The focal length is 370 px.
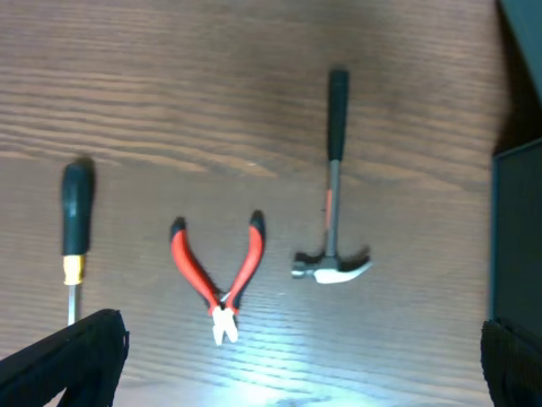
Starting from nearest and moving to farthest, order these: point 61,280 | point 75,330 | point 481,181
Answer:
point 75,330
point 481,181
point 61,280

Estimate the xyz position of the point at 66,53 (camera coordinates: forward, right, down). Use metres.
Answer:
(0.341, -0.181, -0.133)

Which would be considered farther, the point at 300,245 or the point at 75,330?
the point at 300,245

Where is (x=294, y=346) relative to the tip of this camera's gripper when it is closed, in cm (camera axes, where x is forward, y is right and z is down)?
(21.4, 1.2, 8.7)

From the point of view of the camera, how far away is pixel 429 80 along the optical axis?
312 millimetres

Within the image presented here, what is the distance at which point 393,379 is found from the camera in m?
0.300

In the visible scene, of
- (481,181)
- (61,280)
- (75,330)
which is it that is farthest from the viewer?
(61,280)

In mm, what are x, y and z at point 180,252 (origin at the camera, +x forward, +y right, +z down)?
(312, -74, 41)

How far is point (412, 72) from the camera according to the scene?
1.030 ft

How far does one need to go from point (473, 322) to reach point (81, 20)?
1.426 ft

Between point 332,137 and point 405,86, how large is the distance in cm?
8.1

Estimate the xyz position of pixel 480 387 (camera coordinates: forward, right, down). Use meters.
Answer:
(0.294, 0.178, 0.156)

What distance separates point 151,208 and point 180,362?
132mm

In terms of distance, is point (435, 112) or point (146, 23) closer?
point (435, 112)

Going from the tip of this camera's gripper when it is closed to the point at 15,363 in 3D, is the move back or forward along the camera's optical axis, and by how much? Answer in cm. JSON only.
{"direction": "back", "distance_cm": 2.6}

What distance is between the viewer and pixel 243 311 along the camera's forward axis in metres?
0.314

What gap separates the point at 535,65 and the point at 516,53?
66 mm

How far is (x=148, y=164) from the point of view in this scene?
1.079 feet

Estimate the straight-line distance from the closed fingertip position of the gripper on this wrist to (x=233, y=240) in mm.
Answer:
227

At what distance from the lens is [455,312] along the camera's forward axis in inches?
11.78

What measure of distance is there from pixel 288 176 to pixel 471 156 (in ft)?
0.529

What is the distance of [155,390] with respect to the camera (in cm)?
31.7

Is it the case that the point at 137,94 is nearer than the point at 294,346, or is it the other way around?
the point at 294,346

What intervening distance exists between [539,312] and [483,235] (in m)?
0.085

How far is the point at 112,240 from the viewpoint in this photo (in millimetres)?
327

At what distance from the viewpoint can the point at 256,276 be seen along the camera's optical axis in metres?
0.315

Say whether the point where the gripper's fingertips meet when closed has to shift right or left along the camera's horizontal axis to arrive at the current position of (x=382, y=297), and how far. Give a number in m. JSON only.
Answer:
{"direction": "right", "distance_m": 0.087}
